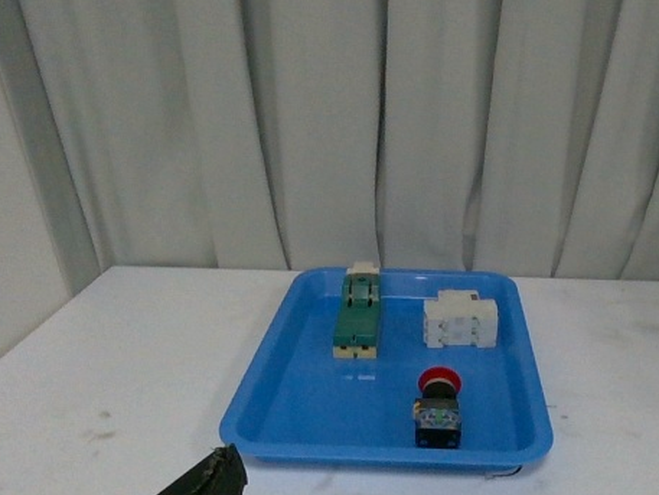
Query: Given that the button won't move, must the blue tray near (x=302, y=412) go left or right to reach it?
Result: Right
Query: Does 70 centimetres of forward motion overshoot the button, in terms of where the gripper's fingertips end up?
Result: Yes
